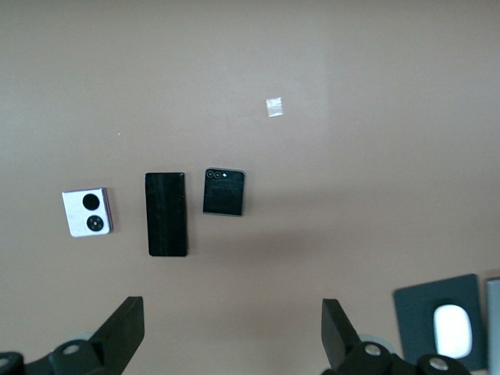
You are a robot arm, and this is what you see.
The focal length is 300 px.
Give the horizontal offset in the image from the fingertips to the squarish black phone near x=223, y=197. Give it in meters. Left 0.044 m.
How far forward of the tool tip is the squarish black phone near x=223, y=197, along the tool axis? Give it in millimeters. 388 mm.
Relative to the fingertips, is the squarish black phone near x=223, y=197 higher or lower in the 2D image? Higher.
